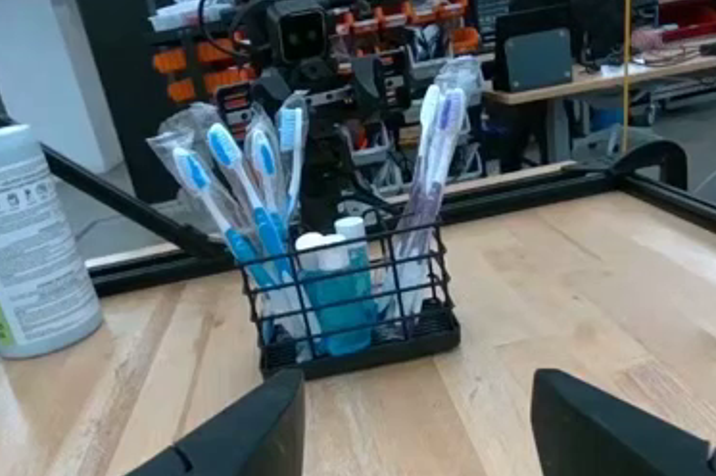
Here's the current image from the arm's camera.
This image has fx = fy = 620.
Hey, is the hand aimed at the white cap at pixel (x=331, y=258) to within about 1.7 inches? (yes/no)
No
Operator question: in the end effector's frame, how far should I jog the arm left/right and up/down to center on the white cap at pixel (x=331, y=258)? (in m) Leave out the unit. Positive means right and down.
[-0.031, 0.082]
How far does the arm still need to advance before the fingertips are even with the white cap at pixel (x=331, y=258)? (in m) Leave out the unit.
0.331
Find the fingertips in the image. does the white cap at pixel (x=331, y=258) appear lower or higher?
Higher
